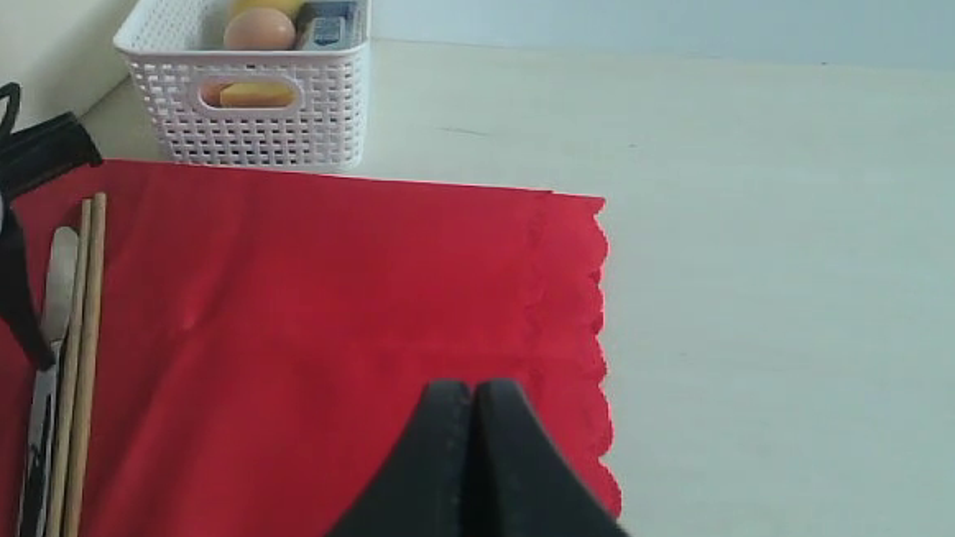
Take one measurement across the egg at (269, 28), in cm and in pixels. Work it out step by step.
Actual size ≈ 4.8 cm
Edges: (227, 28), (295, 28)
Size in the image = 295 − 227 = 68 px
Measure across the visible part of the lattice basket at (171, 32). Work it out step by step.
Actual size ≈ 14.7 cm
Edges: (114, 43), (368, 52)
Size in the image = √((368 − 114)² + (52 − 43)²) = 254 px
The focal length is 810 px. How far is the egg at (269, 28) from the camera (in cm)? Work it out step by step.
Distance = focal length × actual size ÷ size in the image = 810 × 4.8 ÷ 68 = 57.2 cm
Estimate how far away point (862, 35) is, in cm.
64.9
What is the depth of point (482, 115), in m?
0.590
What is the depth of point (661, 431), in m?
0.370
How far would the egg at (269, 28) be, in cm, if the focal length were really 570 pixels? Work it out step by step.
Distance = focal length × actual size ÷ size in the image = 570 × 4.8 ÷ 68 = 40.2 cm
